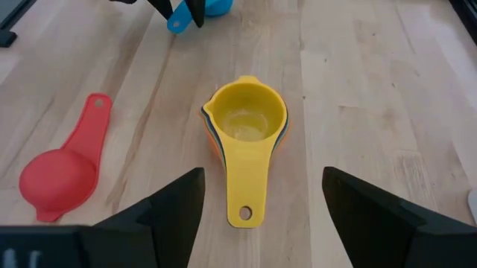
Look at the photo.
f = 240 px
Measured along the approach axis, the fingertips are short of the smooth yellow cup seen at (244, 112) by 15.3 centimeters.
